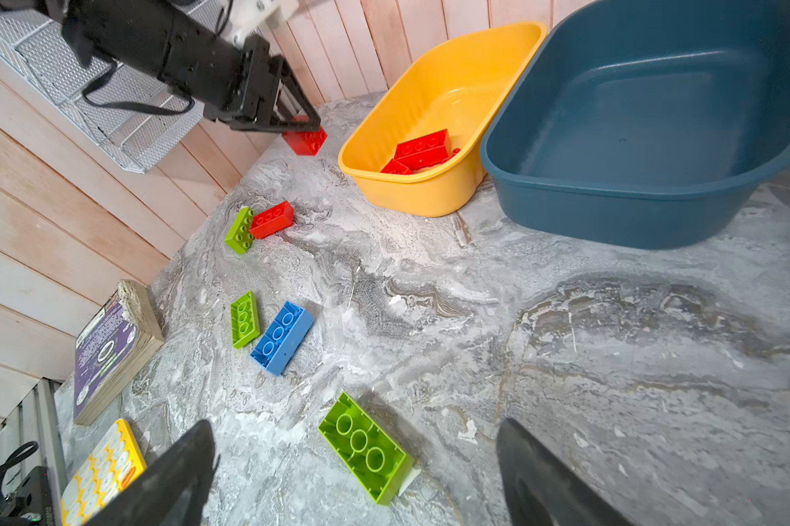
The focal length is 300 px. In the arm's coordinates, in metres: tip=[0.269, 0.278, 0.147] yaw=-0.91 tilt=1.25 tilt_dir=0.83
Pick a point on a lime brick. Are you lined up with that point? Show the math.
Lime brick: at (363, 447)
Where the gripper would land if lowered straight down: (460, 501)
Gap right in the image ≈ -0.059 m
Gap up in the image ≈ 0.030 m
Image right, in the arm's axes = (cos(yaw), sin(yaw)) = (cos(-0.91), sin(-0.91)) = (0.614, -0.790)
Image up, in the arm's axes = (-sin(yaw), cos(yaw)) = (0.790, 0.614)
Move = gap right × image right + gap up × image up = -0.059 × (0.614, -0.790) + 0.030 × (0.790, 0.614) = (-0.013, 0.065) m
New position = tip + move = (0.269, 0.278) + (-0.013, 0.065) = (0.256, 0.343) m
Length of the move = √((-0.013)² + 0.065²) = 0.066 m
Lined up (within 0.02 m)? 0.066 ≥ 0.02, so no
